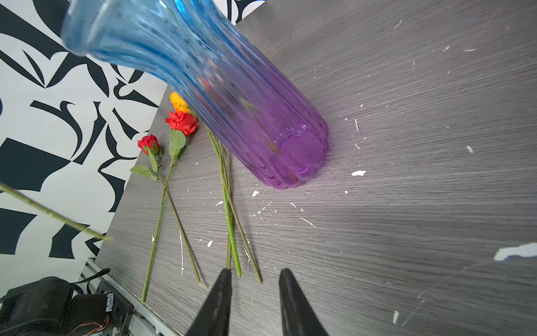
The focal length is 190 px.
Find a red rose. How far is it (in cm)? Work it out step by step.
Position in the image: (181, 120)
Opposite edges: (169, 115), (195, 128)
Apparent size = √((195 − 169)² + (128 − 115)²) = 29 px
Physical size ≈ 7.2 cm
Distance from the camera = focal length × physical size ÷ apparent size = 190 × 7.2 ÷ 29 = 47.2 cm
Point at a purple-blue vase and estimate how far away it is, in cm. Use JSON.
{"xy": [178, 40], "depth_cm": 11.8}
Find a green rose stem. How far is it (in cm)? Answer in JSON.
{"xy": [56, 216], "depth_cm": 57.2}
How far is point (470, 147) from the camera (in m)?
0.153
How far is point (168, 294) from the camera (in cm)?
31.2
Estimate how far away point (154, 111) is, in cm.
82.4
